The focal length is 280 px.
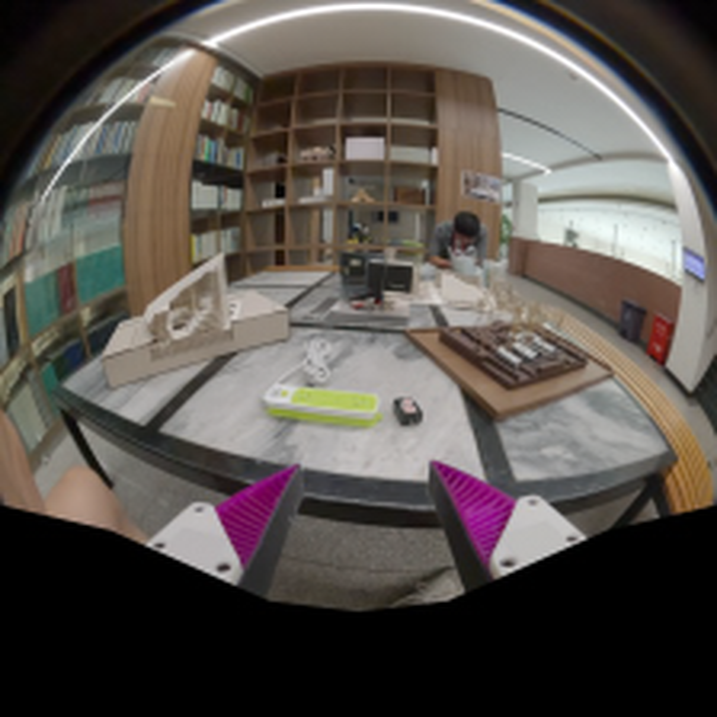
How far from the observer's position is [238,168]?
2.391m

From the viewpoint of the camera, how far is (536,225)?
5.678 m

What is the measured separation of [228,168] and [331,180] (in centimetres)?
116.2

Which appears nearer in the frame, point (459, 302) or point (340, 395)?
point (340, 395)

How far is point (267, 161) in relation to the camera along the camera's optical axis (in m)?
2.984

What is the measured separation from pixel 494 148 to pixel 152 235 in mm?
3403

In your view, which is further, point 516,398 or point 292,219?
point 292,219

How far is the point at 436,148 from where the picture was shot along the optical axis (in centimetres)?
234.8

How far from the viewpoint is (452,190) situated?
2444mm

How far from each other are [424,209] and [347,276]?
2282 mm

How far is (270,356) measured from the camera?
2.239 feet

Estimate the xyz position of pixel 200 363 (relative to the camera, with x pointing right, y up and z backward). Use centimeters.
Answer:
(-40.7, -1.4, -63.5)

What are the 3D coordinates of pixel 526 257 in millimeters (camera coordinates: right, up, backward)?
(4383, 2618, -6033)

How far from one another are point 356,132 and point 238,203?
162.2 centimetres

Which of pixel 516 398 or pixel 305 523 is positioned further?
pixel 305 523

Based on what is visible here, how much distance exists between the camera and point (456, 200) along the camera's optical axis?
248.6 centimetres

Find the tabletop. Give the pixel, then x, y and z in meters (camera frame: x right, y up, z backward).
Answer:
[481,443], at (0.201, -0.141, -0.414)

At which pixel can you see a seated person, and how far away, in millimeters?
[468, 238], 1880 millimeters

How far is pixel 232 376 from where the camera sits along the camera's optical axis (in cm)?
58.8
